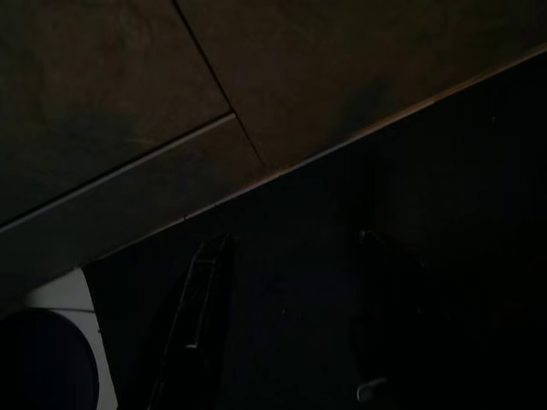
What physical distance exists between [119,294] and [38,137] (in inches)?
21.32

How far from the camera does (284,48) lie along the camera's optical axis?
1.183ft

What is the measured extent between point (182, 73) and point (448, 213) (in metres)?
0.592

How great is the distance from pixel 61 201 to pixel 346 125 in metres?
0.454

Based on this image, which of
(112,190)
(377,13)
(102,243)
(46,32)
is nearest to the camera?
(46,32)

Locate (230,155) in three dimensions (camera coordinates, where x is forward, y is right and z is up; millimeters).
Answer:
(537, -70, 68)

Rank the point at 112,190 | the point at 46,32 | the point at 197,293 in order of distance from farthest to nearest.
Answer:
the point at 112,190
the point at 46,32
the point at 197,293

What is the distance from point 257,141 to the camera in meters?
0.529

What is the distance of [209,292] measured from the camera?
0.255 ft

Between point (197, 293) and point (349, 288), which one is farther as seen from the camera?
point (349, 288)

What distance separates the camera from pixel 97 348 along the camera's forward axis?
77.5 cm

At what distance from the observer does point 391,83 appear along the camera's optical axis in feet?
1.743

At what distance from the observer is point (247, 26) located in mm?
315

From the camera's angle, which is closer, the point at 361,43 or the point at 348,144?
the point at 361,43

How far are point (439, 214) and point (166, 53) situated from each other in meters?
0.608

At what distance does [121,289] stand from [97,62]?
625 millimetres

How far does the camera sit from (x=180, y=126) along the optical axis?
413 millimetres

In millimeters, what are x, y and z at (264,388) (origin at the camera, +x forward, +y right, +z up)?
(692, -23, -377)

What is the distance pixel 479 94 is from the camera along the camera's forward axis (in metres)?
0.742

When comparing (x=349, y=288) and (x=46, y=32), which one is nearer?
(x=46, y=32)

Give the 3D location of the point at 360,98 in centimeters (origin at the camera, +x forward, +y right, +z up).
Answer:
(53.8, 13.0, 15.6)

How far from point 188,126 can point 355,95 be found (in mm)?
254

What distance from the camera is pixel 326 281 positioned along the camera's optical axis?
2.348 feet
